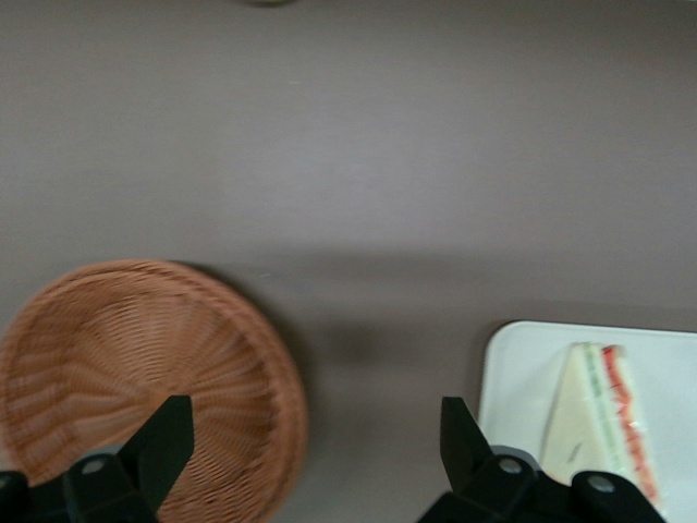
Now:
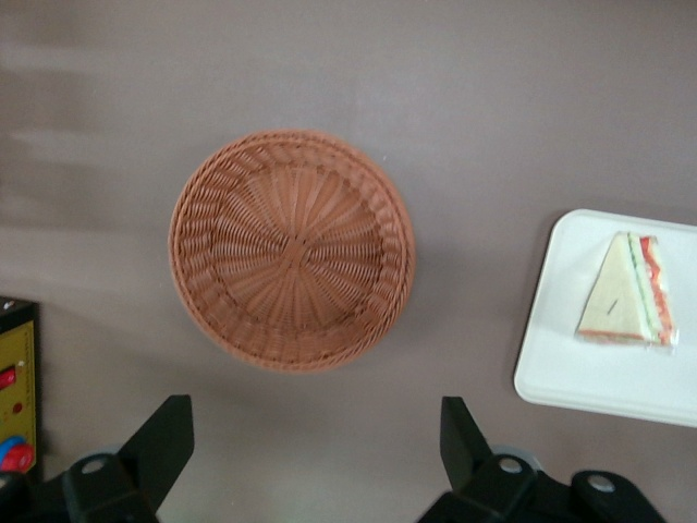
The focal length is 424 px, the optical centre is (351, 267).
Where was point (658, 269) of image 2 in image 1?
[628, 397]
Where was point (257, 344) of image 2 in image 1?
out of view
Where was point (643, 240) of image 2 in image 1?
[606, 352]
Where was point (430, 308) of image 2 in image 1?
[348, 454]
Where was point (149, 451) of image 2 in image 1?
on the gripper
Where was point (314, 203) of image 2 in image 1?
[182, 338]
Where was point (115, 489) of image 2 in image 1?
on the gripper
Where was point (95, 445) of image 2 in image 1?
out of view
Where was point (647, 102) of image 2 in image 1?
[585, 183]
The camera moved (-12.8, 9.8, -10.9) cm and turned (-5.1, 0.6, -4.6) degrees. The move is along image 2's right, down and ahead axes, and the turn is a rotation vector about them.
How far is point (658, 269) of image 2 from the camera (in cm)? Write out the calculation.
In image 1: (628, 397)
Lens distortion: small
With the camera's turn undone = (628, 397) rotated by (5.1, -0.6, 4.6) degrees = (605, 377)
Parallax in y = 377 - 269 = 108 px
Pixels from centre = 377 - 267 = 110 px
Depth = (focal length * move down - pixels from centre * move ahead) / parallax = (424 * 9.8 - 110 * (-10.9)) / 108 = (4155.2 - (-1199)) / 108 = 5354.2 / 108 = 49.6 cm
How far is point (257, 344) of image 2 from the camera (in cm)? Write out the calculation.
In image 1: out of view, so can't triangulate
Depth by eye ≈ 54.5 cm
